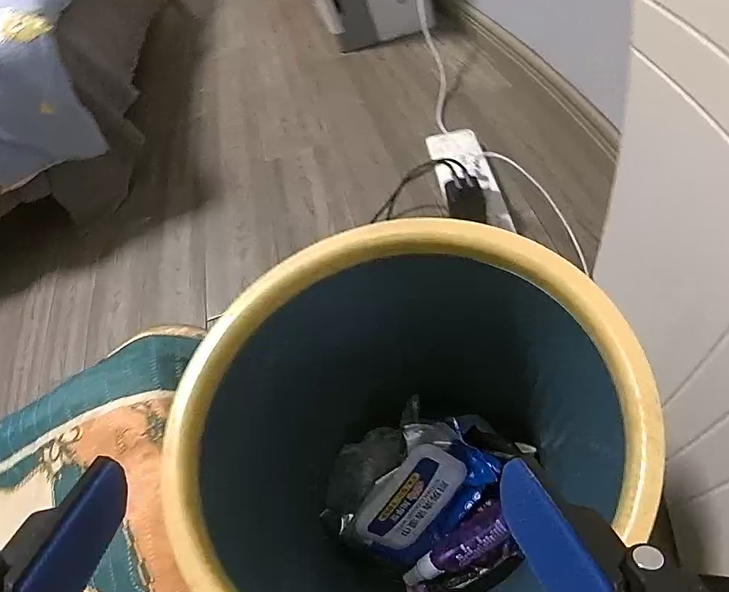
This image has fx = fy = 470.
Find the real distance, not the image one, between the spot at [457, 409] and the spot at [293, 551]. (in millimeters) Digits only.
206
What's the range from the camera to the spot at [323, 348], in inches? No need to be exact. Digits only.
12
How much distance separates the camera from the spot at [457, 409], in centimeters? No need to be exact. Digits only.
42
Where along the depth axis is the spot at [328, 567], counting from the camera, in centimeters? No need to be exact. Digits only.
32
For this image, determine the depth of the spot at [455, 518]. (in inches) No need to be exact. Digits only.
14
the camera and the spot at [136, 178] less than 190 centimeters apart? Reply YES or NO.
YES.
